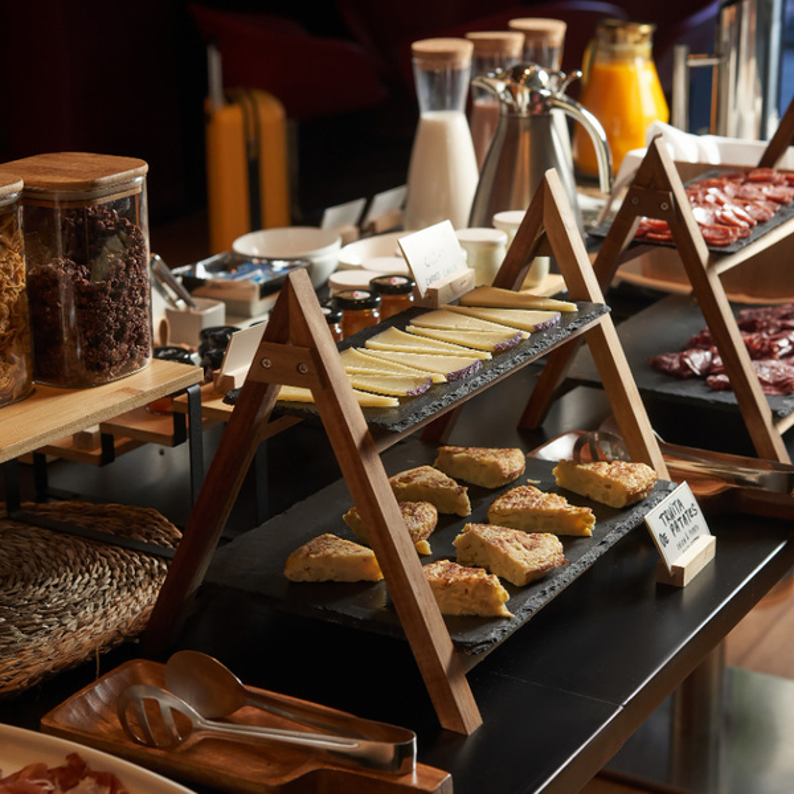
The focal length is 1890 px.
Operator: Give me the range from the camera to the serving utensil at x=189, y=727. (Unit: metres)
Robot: Around 1.495 metres.
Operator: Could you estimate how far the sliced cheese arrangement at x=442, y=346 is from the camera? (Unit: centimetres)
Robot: Around 172.7 centimetres.
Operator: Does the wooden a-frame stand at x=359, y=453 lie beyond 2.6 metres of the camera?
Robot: No.
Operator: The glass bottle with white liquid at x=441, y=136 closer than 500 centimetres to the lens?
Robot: Yes.
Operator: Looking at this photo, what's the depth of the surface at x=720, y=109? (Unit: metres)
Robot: Around 3.051 metres.
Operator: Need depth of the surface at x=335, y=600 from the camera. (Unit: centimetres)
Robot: Around 160.6 centimetres.
